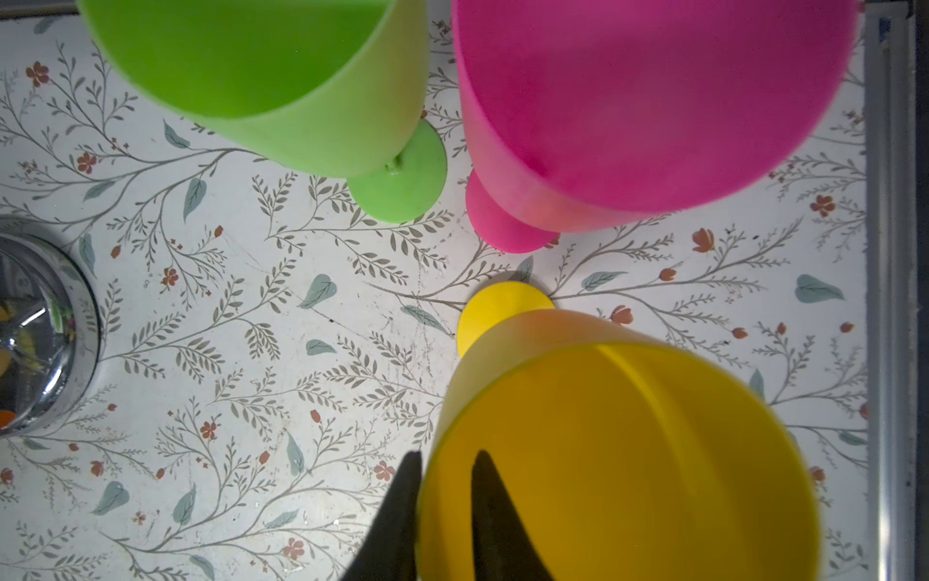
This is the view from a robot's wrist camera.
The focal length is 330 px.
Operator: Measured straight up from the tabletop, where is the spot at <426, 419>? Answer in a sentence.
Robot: Its height is 0.000 m.
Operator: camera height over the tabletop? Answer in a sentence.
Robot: It's 0.238 m up.
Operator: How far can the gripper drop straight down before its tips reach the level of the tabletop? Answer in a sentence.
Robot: The tips are 0.144 m up.
